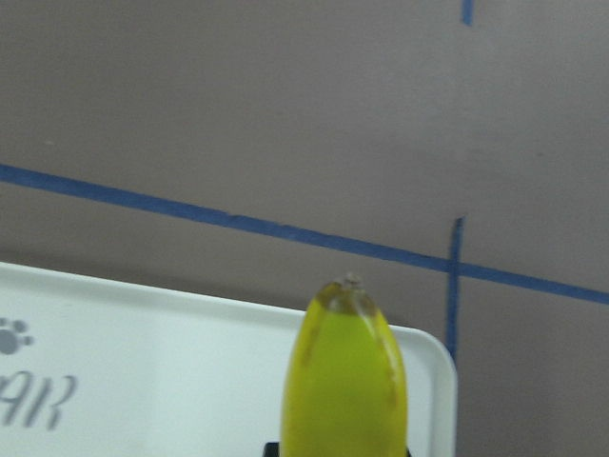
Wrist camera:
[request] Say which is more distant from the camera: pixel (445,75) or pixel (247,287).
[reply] pixel (445,75)
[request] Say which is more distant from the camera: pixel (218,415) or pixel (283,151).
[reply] pixel (283,151)
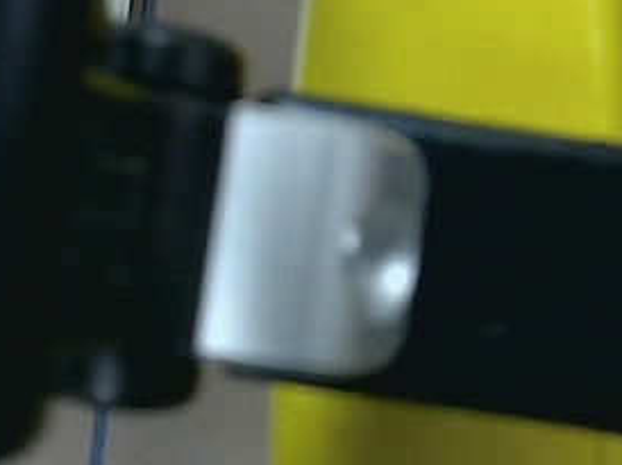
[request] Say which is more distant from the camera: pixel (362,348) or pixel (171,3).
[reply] pixel (171,3)
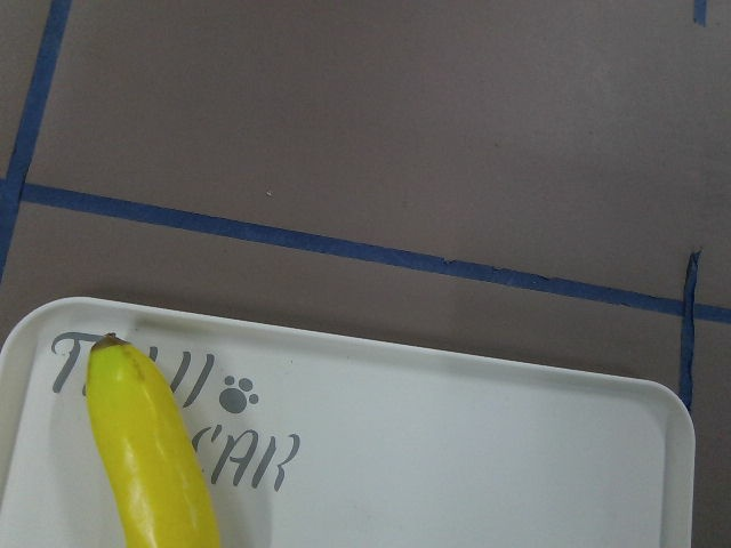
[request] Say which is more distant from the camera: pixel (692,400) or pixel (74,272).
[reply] pixel (692,400)
